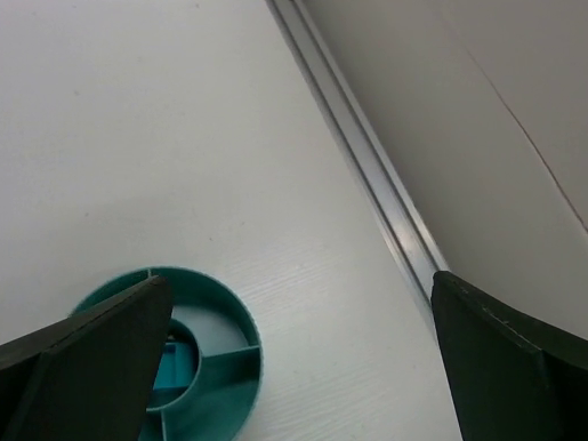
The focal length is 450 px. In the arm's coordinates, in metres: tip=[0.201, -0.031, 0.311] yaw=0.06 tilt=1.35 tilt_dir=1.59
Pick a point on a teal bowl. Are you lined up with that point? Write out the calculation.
Teal bowl: pixel (180, 403)
Where the gripper would land if lowered vertically: (263, 377)
Error right in the image ≈ -0.056 m
Error up in the image ≈ -0.019 m
Image right, in the arm's axes = (cos(yaw), sin(yaw)) = (cos(0.06), sin(0.06)) = (0.998, 0.060)
Image up, in the arm's axes = (-sin(yaw), cos(yaw)) = (-0.060, 0.998)
Move = error right × image right + error up × image up = -0.056 × (0.998, 0.060) + (-0.019) × (-0.060, 0.998) = (-0.055, -0.022) m
Target = tip + move = (0.201, -0.031) + (-0.055, -0.022) = (0.146, -0.053) m
Length of the move = √((-0.055)² + (-0.022)²) = 0.059 m
Lined up (within 0.02 m)? 0.059 ≥ 0.02, so no
